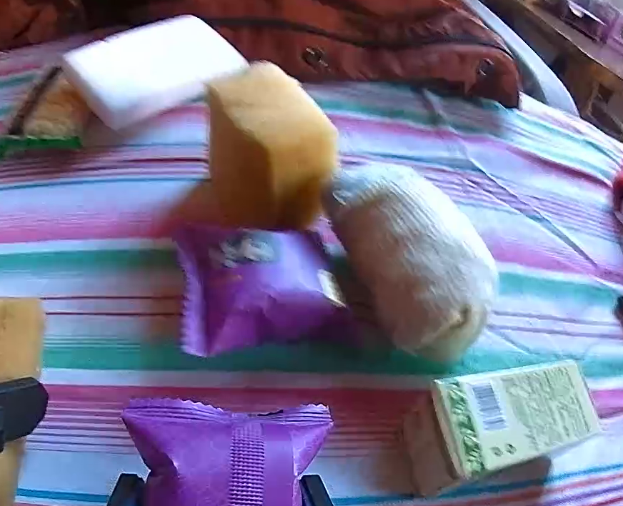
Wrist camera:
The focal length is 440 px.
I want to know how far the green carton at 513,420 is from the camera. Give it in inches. 4.7 inches
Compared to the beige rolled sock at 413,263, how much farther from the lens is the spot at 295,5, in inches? 5.6 inches
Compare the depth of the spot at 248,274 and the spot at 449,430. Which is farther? The spot at 248,274
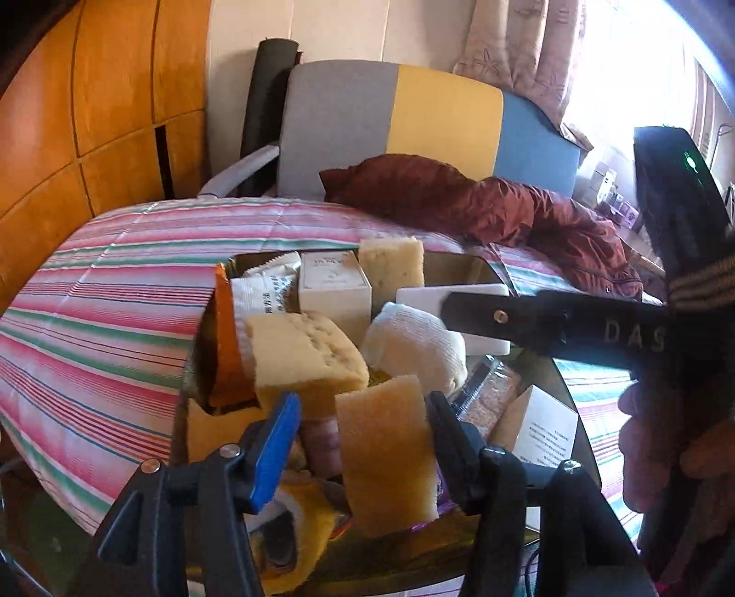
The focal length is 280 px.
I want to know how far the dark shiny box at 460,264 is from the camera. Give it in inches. 11.6 inches
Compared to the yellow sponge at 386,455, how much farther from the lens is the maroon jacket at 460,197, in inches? 10.1 inches
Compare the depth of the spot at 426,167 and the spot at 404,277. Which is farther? The spot at 426,167
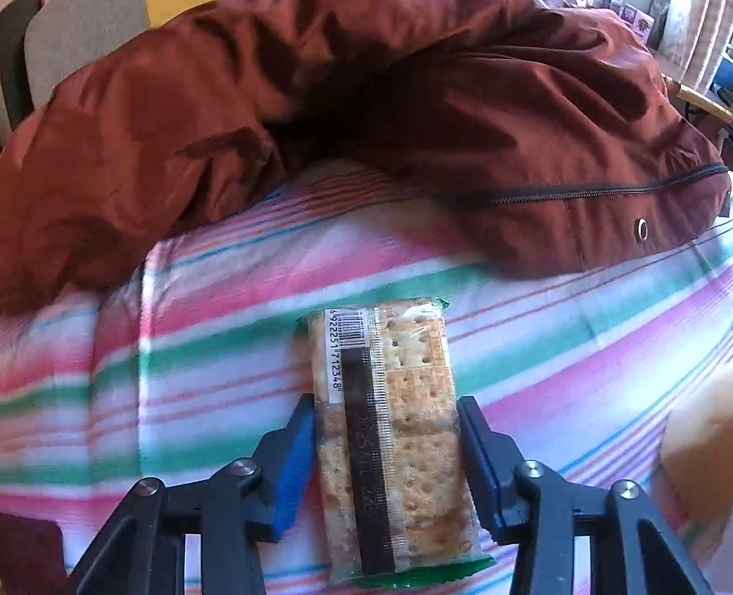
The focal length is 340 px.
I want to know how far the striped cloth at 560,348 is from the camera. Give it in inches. 5.1 inches
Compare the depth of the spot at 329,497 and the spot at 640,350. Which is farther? The spot at 640,350
